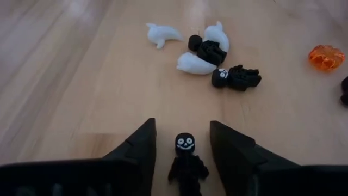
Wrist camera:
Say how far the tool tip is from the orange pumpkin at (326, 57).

11.4 centimeters

